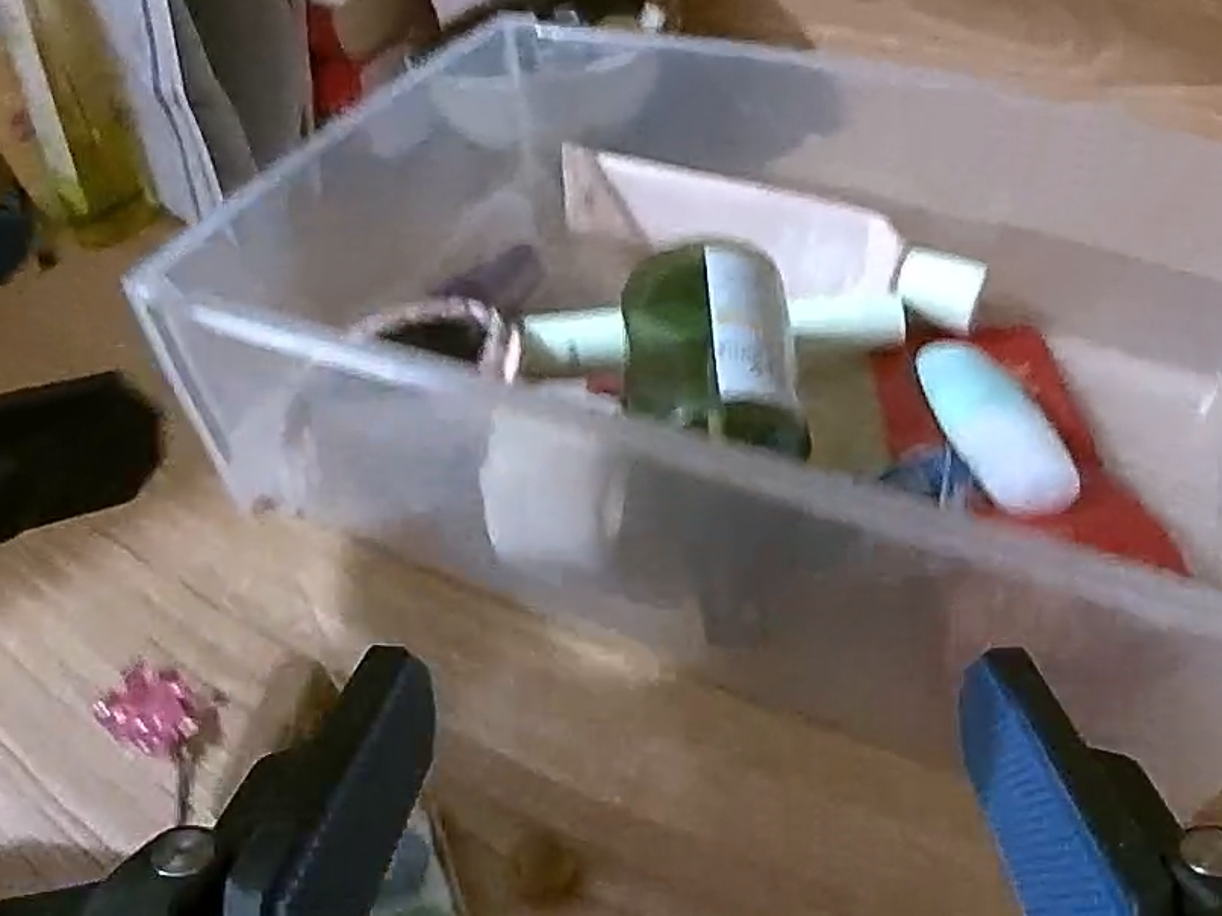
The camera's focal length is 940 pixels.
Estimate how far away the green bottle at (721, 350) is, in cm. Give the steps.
Physical size ≈ 3.8 cm
Endpoints: (629, 353), (795, 348)
Apparent size = √((795 − 629)² + (353 − 348)²) = 166 px
Distance from the camera = focal length × physical size / apparent size = 940 × 3.8 / 166 = 21.5 cm
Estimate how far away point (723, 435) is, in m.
0.196
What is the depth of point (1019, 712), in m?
0.096
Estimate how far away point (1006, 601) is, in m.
0.133
